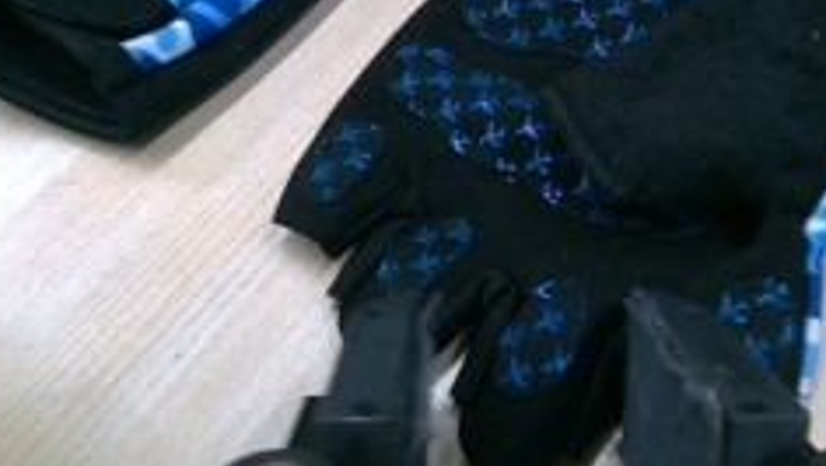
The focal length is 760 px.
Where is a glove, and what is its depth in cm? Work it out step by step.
Pixel: (575, 152)
Opposite edges: (335, 112), (803, 217)
Span in pixels = sqrt((803 - 335)**2 + (217 - 112)**2) = 480 px
Actual span ~ 8.1 cm
Depth = focal length * actual span / span in pixels = 760 * 8.1 / 480 = 12.8 cm
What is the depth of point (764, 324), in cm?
9.6
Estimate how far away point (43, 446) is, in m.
0.122
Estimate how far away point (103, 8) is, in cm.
14.5
